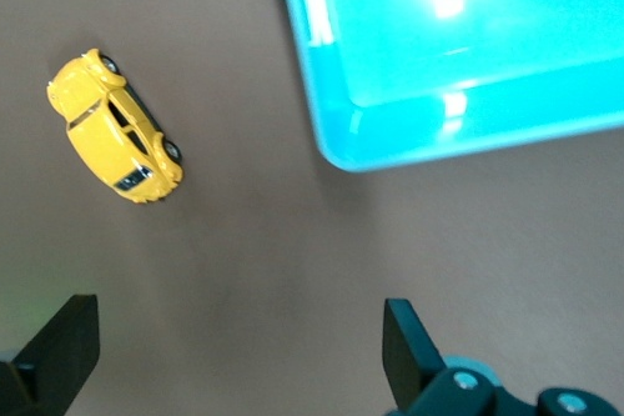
The gripper must shift which way to line up with the yellow beetle car, left or right?

left

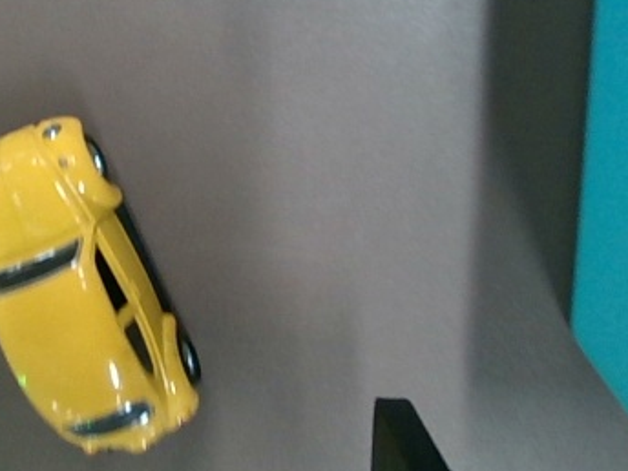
The gripper must shift which way to line up with the yellow beetle car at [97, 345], left or right?

left

